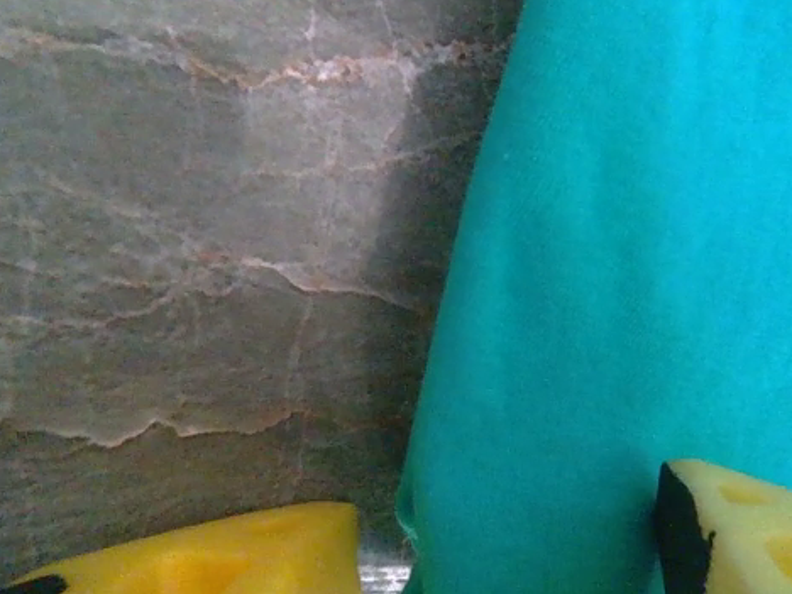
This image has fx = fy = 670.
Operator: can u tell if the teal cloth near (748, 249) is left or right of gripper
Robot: Right.
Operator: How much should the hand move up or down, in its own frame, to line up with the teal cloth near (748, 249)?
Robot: Up 2.1 cm.
